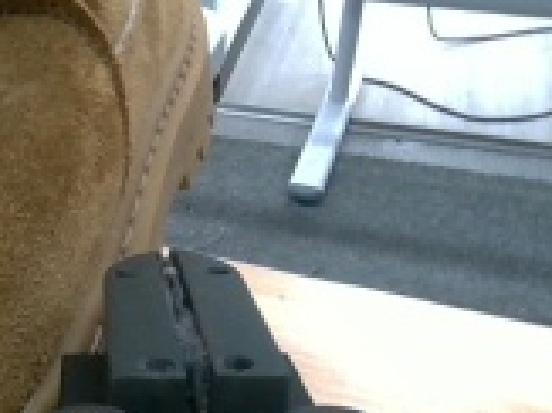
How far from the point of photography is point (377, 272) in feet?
4.500

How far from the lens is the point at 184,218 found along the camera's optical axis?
1.436 meters

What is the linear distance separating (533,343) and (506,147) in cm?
134.0

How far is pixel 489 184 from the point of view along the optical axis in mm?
1600

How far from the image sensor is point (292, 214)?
1475mm

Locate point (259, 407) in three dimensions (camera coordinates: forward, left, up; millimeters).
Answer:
(80, 2, -22)

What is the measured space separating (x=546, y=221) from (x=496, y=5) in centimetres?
44.0

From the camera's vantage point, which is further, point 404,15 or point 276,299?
point 404,15

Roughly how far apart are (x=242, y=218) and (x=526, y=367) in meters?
1.068

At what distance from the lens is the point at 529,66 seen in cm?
197.3

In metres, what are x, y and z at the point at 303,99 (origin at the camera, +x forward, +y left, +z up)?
(1.793, -0.052, 0.244)

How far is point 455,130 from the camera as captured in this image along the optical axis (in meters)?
1.741

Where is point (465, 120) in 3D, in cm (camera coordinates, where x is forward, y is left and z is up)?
(177.5, -39.8, 18.4)

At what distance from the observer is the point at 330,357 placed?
0.393 metres

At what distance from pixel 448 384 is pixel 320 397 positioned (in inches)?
2.56

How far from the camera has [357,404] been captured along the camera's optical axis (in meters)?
0.371

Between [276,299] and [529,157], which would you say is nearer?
[276,299]

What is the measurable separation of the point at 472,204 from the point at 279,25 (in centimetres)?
79.8

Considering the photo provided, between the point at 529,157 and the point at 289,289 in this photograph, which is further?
the point at 529,157

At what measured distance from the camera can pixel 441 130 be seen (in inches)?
68.42

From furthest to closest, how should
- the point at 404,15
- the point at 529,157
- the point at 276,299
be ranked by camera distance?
the point at 404,15 → the point at 529,157 → the point at 276,299

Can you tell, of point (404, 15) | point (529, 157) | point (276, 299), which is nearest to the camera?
point (276, 299)

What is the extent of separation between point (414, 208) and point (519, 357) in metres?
1.123
